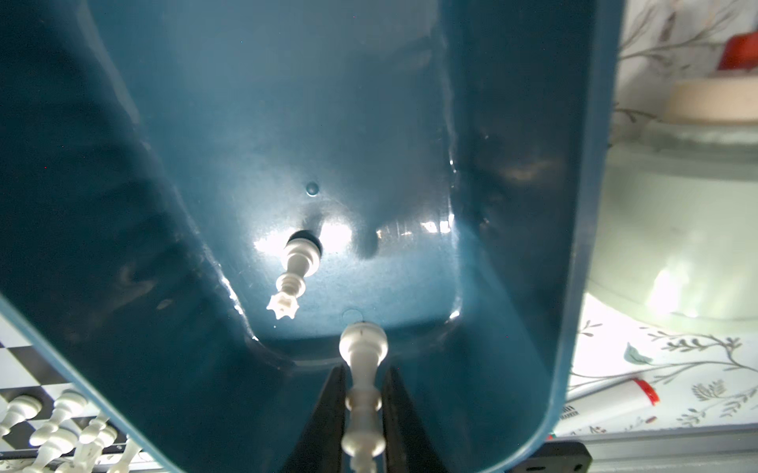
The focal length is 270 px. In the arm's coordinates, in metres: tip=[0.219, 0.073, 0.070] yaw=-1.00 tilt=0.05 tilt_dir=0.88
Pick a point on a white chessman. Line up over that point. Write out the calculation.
White chessman: at (362, 346)
Where the gripper would land: (363, 382)
Error right in the picture ≈ -0.001 m
Error up in the picture ≈ 0.004 m
Picture right, in the arm's axes = (cos(yaw), sin(yaw)) = (cos(-1.00), sin(-1.00)) = (0.540, -0.841)
Picture up, in the arm's axes = (-sin(yaw), cos(yaw)) = (0.841, 0.540)
Move = error right × picture right + error up × picture up = -0.001 × (0.540, -0.841) + 0.004 × (0.841, 0.540) = (0.003, 0.003) m
Goal = tip + move = (0.219, 0.073) + (0.003, 0.003) = (0.222, 0.076) m
Length of the move = √(0.003² + 0.003²) = 0.004 m
Already lined up (within 0.02 m)? 0.004 < 0.02, so yes
